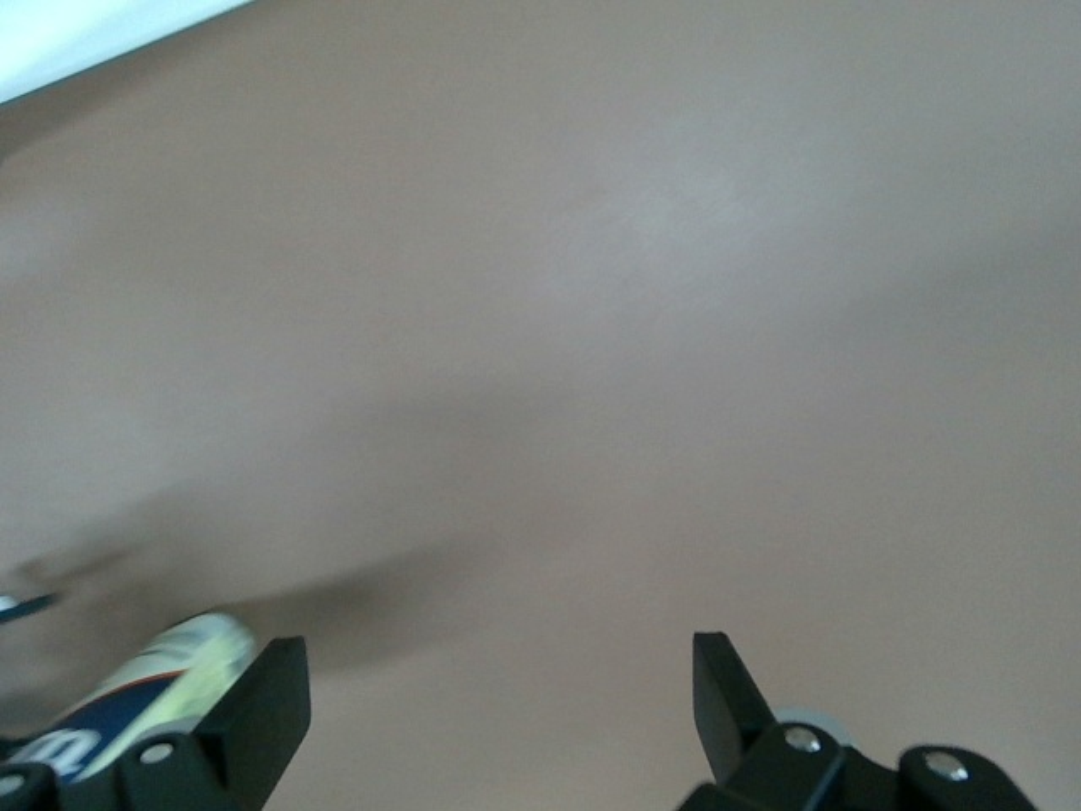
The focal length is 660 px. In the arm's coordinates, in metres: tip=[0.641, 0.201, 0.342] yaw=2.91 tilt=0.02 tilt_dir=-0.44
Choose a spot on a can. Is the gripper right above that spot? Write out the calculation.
Can: at (162, 691)
Going straight down, the gripper lands at: (533, 435)
Error right in the picture ≈ -0.227 m
Error up in the picture ≈ -0.139 m
Picture right, in the arm's axes = (cos(yaw), sin(yaw)) = (cos(2.91), sin(2.91)) = (-0.973, 0.230)
Picture up, in the arm's axes = (-sin(yaw), cos(yaw)) = (-0.230, -0.973)
Move = error right × picture right + error up × picture up = -0.227 × (-0.973, 0.230) + (-0.139) × (-0.230, -0.973) = (0.253, 0.083) m
New position = tip + move = (0.641, 0.201) + (0.253, 0.083) = (0.894, 0.284) m
Distance to move = √(0.253² + 0.083²) = 0.266 m
Lined up (within 0.02 m)? 0.266 ≥ 0.02, so no
